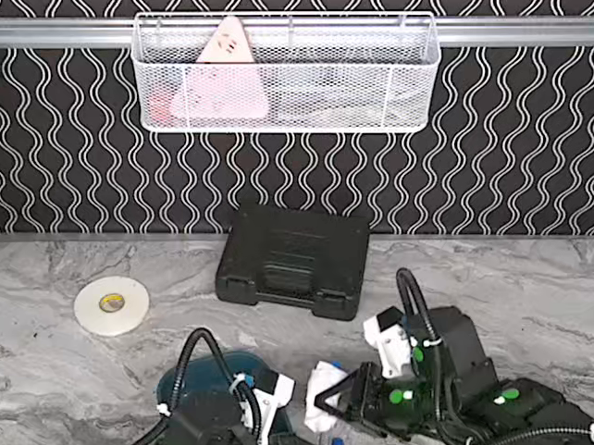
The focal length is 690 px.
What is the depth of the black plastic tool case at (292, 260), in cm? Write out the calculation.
True size ≈ 23.6 cm
Edge pixels: (221, 249), (364, 271)
Size in the image = sqrt((364 - 221)^2 + (271 - 249)^2) = 145 px
Distance = focal length * true size / size in the image = 690 * 23.6 / 145 = 112.3 cm
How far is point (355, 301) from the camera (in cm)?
107.3
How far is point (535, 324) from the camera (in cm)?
112.1
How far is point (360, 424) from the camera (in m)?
0.743
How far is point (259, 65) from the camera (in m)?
0.946
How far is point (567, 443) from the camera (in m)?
0.568
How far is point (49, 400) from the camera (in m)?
1.023
